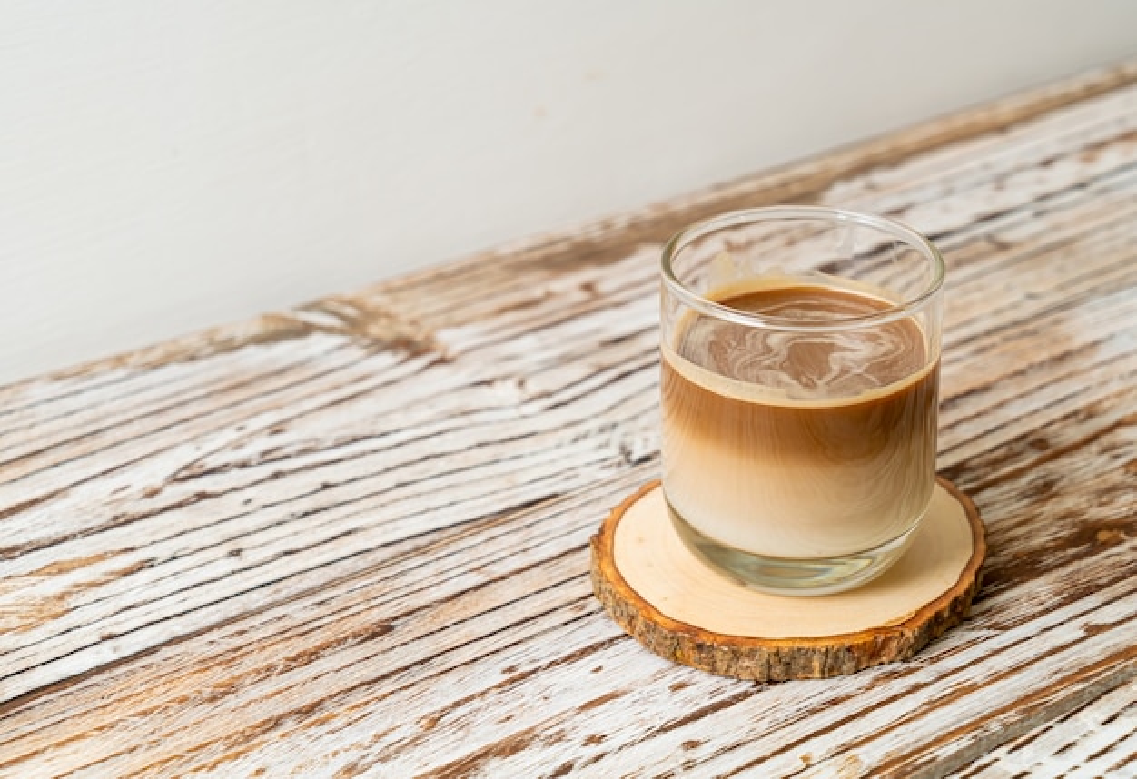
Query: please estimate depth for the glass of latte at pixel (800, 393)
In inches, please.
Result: 22
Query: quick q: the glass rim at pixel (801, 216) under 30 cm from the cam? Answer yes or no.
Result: no
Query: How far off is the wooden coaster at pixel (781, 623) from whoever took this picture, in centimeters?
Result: 59
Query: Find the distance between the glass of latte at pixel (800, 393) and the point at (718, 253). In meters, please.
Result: 0.07
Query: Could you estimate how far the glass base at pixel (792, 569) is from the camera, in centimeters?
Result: 59
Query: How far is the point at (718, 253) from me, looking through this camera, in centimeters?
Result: 62
